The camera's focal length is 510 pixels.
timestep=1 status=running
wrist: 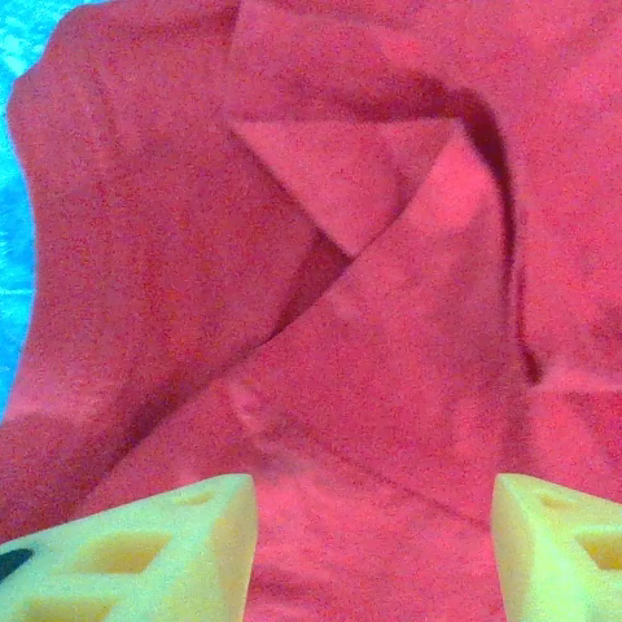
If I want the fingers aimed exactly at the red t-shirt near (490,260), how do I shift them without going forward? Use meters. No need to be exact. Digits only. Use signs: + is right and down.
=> [0.04, -0.01]
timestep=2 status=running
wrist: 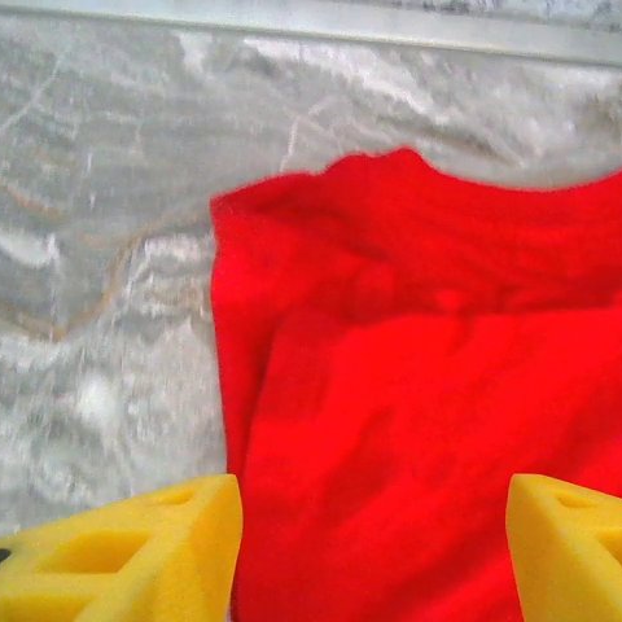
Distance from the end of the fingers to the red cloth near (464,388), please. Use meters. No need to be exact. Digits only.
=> 0.13
